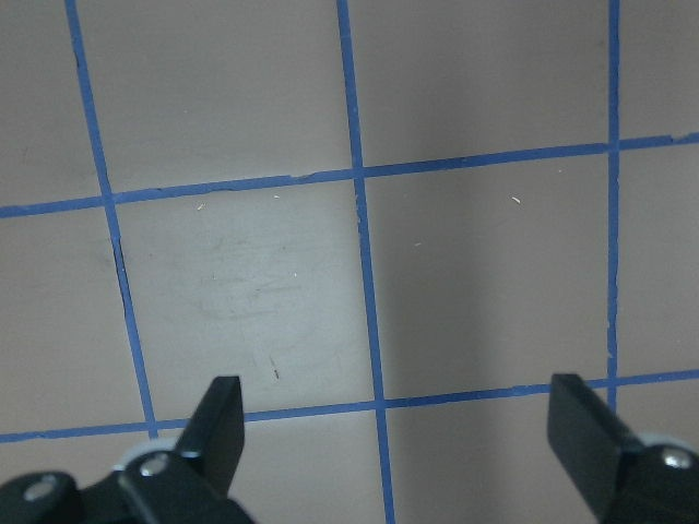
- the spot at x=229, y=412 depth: 0.130 metres
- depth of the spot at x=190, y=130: 0.470 metres
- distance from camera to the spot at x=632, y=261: 0.499 metres
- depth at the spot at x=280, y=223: 0.489 metres
